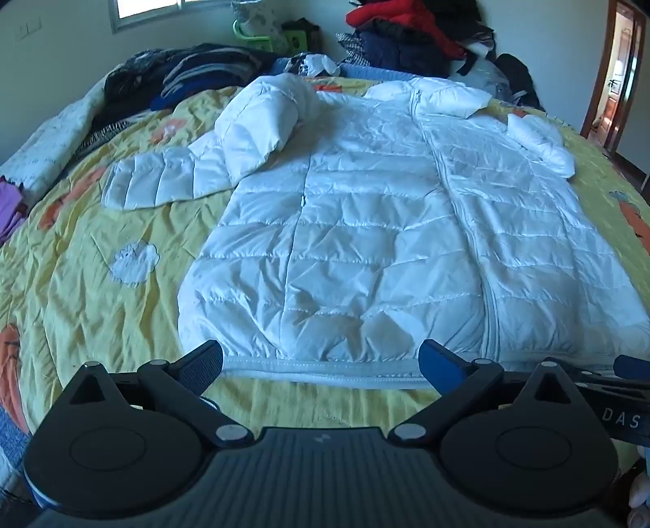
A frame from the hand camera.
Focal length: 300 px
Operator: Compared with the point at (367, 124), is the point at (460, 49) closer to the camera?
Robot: no
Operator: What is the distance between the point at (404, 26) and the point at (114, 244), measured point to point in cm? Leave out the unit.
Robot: 162.2
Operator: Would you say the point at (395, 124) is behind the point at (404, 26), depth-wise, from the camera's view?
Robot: no
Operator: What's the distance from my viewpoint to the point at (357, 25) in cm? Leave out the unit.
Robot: 139.4
